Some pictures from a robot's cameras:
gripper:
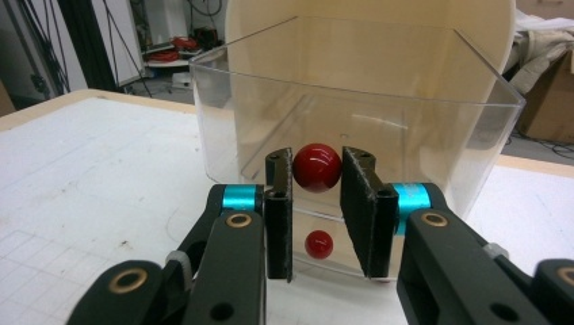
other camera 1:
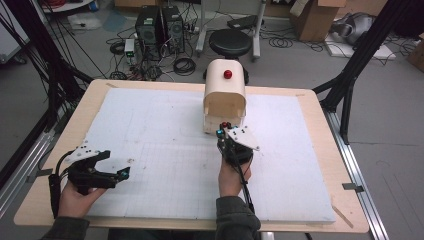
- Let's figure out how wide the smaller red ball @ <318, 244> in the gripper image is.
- 1.6 centimeters
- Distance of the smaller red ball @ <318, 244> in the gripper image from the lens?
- 17.4 centimeters
